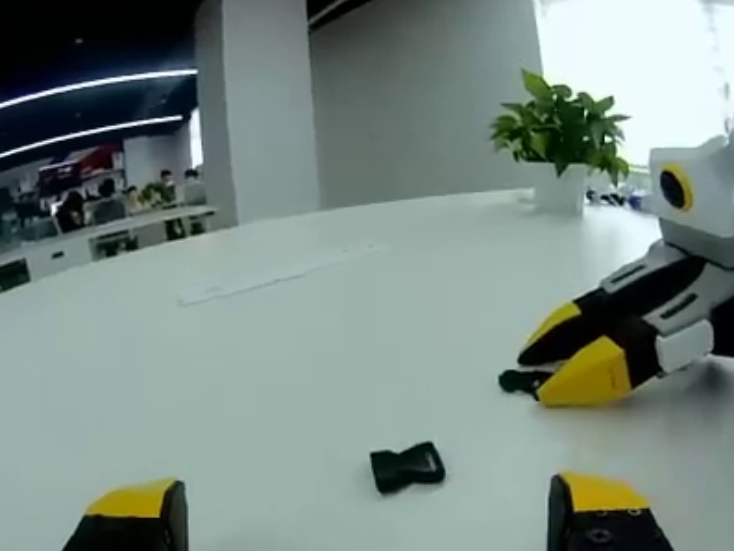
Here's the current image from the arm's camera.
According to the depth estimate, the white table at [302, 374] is 0.24m from the camera.
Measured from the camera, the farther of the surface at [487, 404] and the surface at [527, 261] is the surface at [527, 261].
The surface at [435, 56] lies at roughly 2.73m from the camera.
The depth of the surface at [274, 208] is 2.96m.
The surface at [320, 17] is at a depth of 3.45m.
